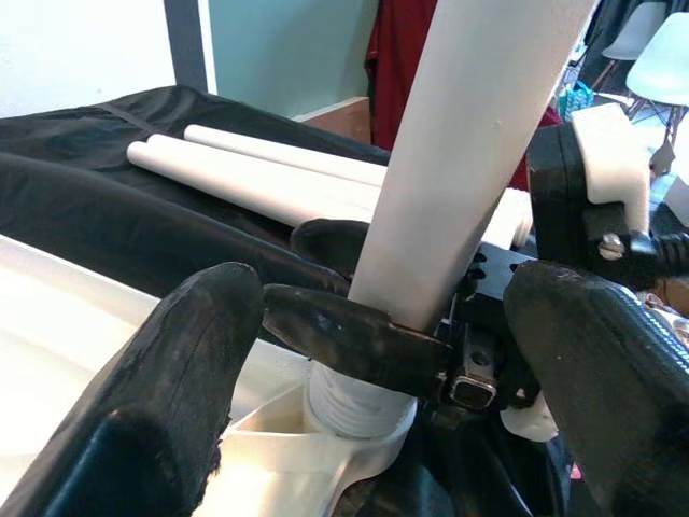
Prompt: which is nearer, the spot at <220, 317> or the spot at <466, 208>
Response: the spot at <220, 317>

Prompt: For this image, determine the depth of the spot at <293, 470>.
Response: around 18.7 centimetres

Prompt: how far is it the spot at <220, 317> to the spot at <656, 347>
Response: around 6.9 centimetres

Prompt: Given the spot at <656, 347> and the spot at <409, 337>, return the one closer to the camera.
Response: the spot at <656, 347>

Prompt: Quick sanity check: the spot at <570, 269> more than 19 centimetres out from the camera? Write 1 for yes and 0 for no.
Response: 0

